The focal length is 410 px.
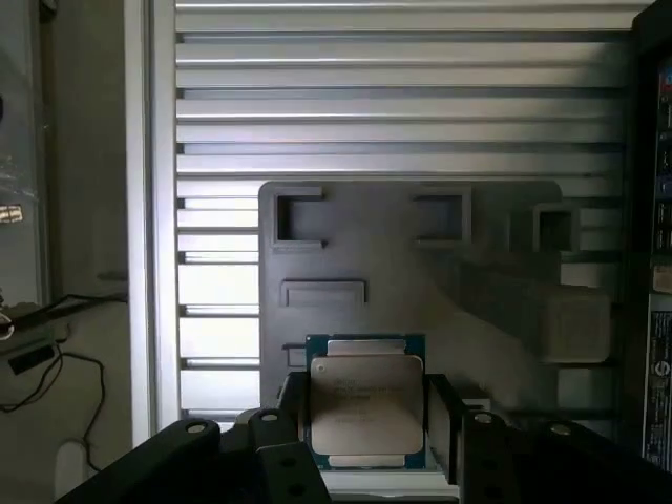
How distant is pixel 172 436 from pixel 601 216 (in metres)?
0.317

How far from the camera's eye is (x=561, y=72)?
0.293m

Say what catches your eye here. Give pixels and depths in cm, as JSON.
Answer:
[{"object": "cpu", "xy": [366, 403], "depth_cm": 14.1}]

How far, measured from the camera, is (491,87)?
0.966 ft

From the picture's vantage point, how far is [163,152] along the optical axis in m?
0.300

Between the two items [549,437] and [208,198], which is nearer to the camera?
[549,437]

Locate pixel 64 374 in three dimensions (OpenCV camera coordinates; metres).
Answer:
(-0.768, 0.334, 1.159)

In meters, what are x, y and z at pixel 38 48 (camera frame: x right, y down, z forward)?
(-0.753, -0.527, 1.036)

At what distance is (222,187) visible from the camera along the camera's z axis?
300 millimetres

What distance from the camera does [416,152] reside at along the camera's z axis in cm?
29.8

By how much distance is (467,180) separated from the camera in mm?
298

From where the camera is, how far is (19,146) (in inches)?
39.58

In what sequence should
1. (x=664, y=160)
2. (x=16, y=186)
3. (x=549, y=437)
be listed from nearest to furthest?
(x=549, y=437) < (x=664, y=160) < (x=16, y=186)

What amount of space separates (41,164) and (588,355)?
1252 mm

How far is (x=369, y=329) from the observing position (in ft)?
0.973

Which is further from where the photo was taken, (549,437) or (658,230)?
(658,230)

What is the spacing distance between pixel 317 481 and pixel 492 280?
0.580 feet

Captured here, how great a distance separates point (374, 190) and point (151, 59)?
0.189 meters
